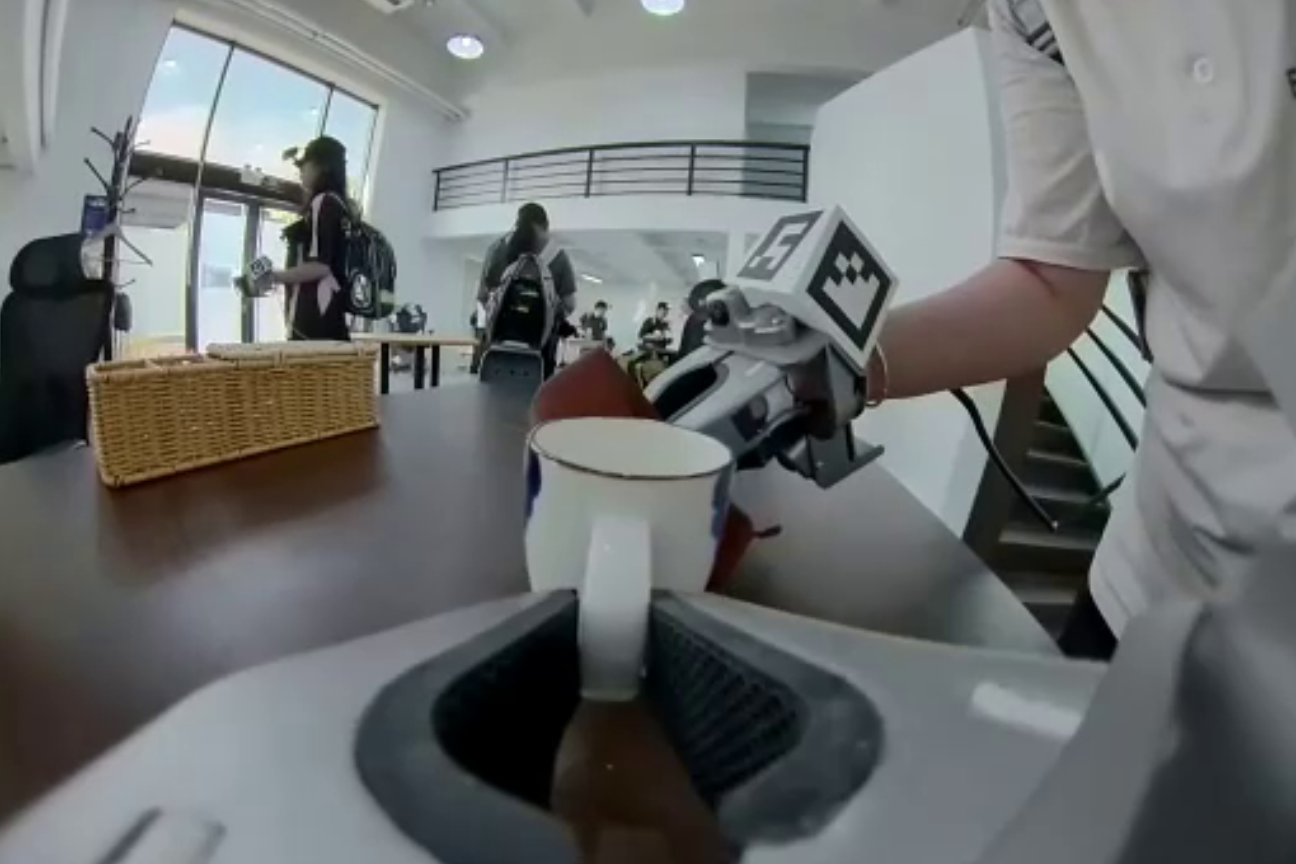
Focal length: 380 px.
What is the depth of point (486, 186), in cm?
547.2
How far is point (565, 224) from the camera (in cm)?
518.1
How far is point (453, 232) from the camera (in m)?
5.80
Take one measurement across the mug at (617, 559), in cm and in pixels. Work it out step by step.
Real size: about 6.6 cm
Edge pixels: (527, 559), (715, 559)
Size in pixels = 715 - 527 = 188 px
